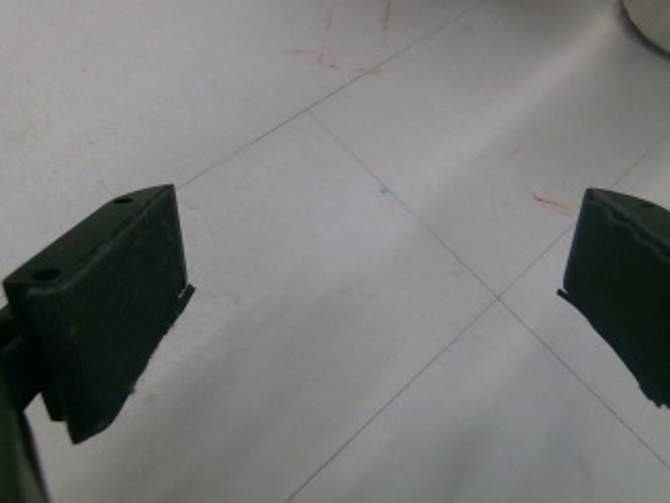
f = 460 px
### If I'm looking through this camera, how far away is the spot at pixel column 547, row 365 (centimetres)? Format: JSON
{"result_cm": 13.0}

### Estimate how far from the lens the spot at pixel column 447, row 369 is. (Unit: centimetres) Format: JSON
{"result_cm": 12.8}

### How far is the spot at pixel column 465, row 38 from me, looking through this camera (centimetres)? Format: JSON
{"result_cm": 18.6}

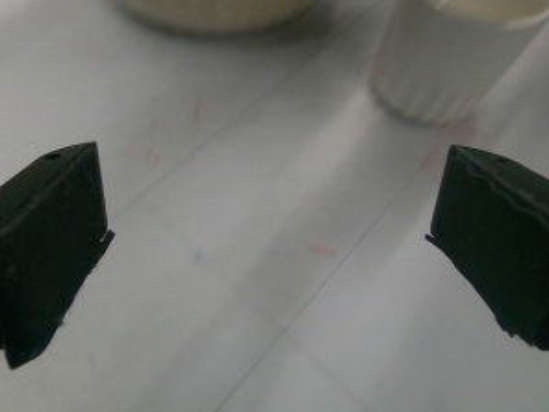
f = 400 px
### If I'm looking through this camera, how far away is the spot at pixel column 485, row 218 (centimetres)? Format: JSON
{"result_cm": 8.4}

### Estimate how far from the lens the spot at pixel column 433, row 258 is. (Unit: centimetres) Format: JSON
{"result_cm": 19.4}

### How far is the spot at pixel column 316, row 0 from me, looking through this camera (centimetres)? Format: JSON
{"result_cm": 25.2}

